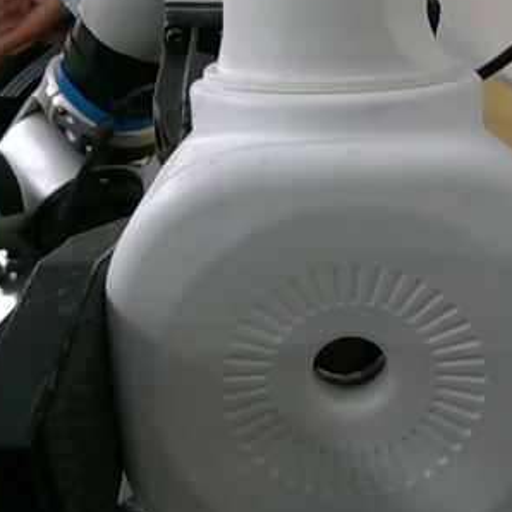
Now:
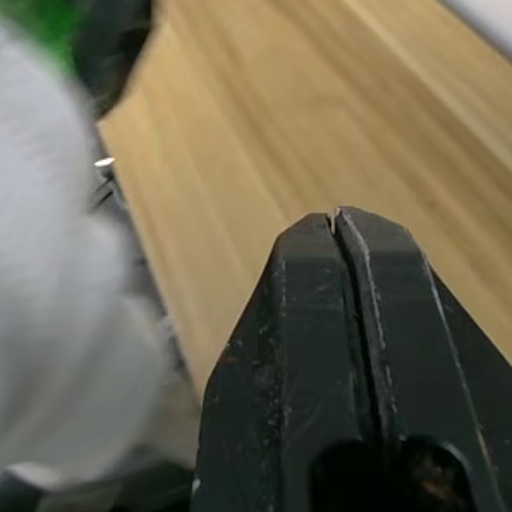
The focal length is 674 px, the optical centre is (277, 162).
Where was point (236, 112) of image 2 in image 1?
hidden
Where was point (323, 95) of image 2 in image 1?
out of view
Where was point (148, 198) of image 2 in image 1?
hidden
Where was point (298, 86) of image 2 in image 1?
hidden
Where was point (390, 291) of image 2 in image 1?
on the gripper
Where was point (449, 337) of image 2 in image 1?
on the gripper
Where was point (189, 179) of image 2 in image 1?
hidden
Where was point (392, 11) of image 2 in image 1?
out of view
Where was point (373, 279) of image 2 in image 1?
on the gripper
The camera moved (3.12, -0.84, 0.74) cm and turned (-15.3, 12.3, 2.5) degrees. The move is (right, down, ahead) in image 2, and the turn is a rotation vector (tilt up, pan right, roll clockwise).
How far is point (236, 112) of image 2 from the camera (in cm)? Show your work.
Match in image 1: hidden, so can't triangulate
Estimated depth: about 54.0 cm
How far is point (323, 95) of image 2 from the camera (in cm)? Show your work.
Match in image 1: out of view, so can't triangulate
Estimated depth: about 51.2 cm
